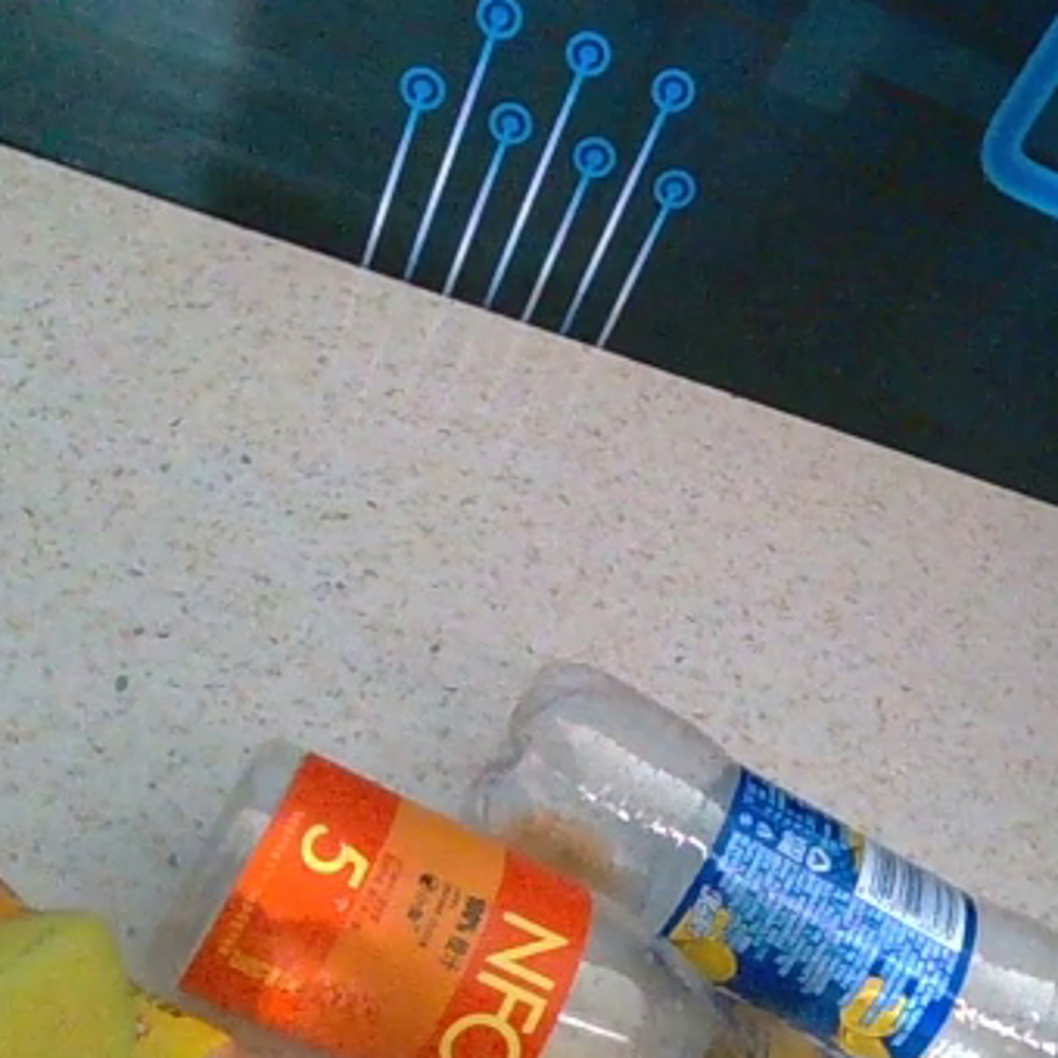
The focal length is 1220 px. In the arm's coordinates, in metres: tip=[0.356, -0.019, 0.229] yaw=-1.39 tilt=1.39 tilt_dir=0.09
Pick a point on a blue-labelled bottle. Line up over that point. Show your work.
Blue-labelled bottle: at (941, 991)
Going straight down, the gripper lands: below the picture
Gap right in the picture: about 0.144 m
Gap up in the picture: about 0.124 m
Picture right, in the arm's axes = (cos(yaw), sin(yaw)) = (cos(-1.39), sin(-1.39)) = (0.180, -0.984)
Picture up, in the arm's axes = (-sin(yaw), cos(yaw)) = (0.984, 0.180)
Move = gap right * picture right + gap up * picture up = 0.144 * (0.180, -0.984) + 0.124 * (0.984, 0.180) = (0.148, -0.119) m
Goal = tip + move = (0.356, -0.019) + (0.148, -0.119) = (0.504, -0.138) m
Distance to move = sqrt(0.148^2 + (-0.119)^2) = 0.190 m
Lined up to begin with (within 0.02 m)? 0.190 >= 0.02, so no
